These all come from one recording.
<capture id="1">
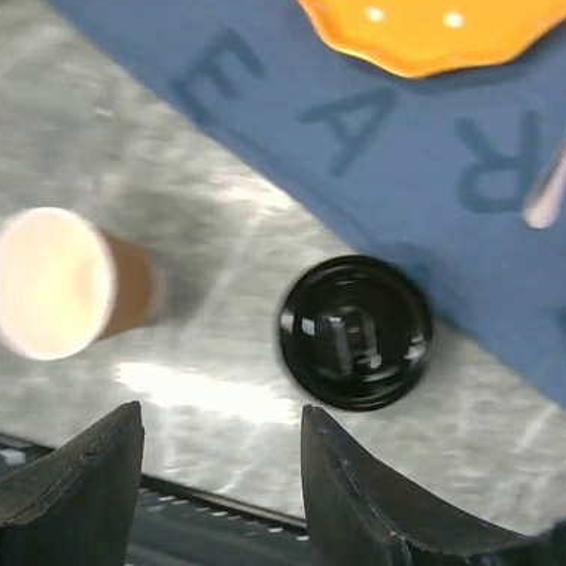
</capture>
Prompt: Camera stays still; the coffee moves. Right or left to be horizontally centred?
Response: right

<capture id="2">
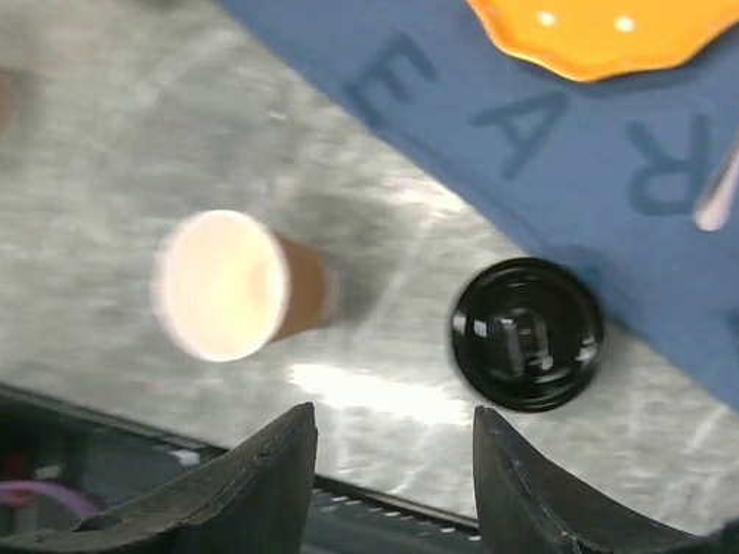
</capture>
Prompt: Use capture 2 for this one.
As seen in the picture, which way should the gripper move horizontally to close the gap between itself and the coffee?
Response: left

